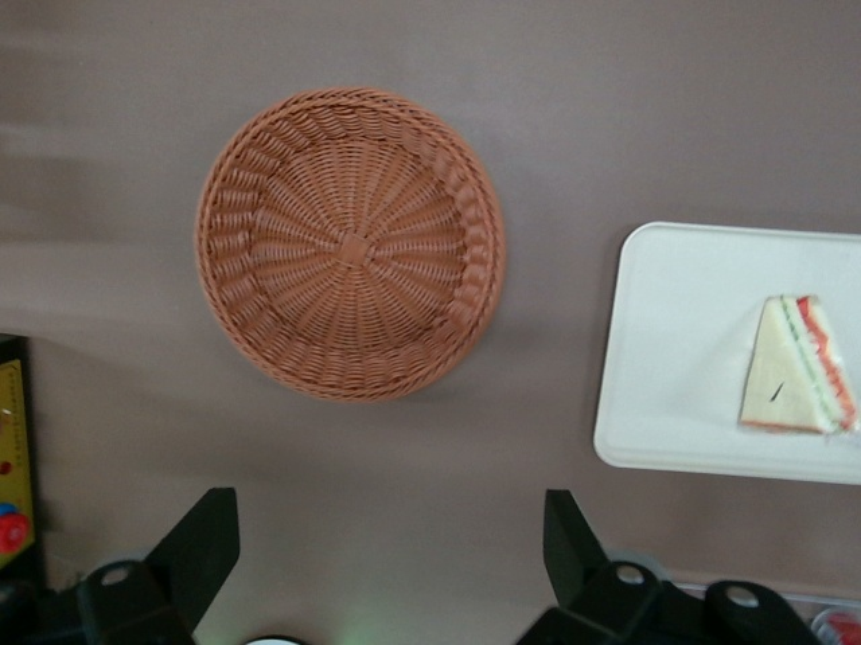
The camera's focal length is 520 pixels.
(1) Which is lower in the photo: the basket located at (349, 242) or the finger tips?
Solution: the finger tips
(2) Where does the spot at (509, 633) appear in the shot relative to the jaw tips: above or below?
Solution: below
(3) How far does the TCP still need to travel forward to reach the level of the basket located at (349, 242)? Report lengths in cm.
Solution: about 37.9 centimeters
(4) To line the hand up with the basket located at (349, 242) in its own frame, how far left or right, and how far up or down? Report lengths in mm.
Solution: 71 millimeters left, 78 millimeters up
